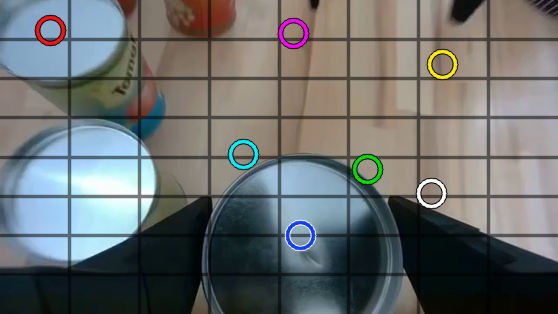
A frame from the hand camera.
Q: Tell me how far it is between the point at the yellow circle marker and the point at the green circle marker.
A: 16.2 cm.
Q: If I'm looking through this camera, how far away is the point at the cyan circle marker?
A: 25.0 cm.
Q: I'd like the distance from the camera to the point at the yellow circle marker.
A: 31.5 cm.
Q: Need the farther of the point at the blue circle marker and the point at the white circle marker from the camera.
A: The point at the white circle marker.
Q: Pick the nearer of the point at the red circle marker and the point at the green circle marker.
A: The point at the red circle marker.
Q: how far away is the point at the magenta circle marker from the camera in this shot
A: 29.5 cm.
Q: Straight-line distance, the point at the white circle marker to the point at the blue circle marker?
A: 22.5 cm.
